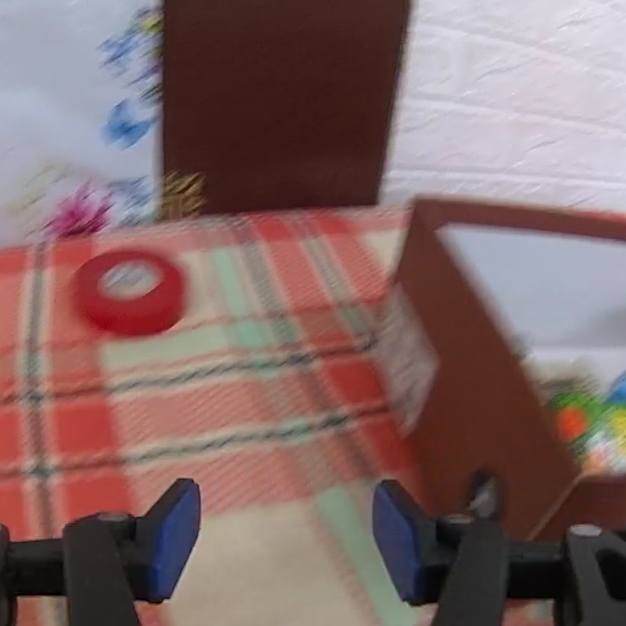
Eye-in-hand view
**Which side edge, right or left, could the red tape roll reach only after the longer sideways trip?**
right

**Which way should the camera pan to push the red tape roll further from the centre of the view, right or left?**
right

